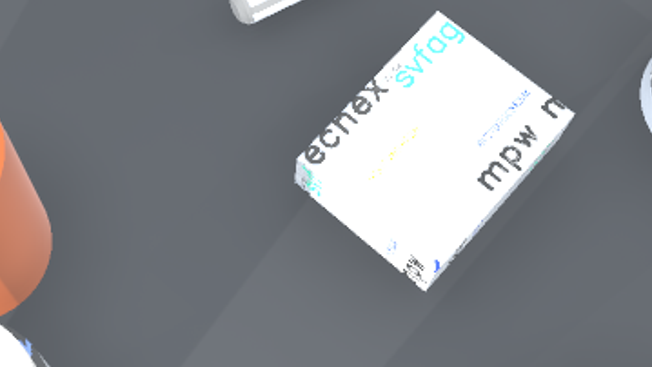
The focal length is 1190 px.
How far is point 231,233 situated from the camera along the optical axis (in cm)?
49.6

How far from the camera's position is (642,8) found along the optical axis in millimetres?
544

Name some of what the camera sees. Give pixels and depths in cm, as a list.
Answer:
- box [431,149]: 48.2 cm

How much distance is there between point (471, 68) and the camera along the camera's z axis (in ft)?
1.63

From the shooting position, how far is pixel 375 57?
0.53 meters

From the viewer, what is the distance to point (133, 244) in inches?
19.36
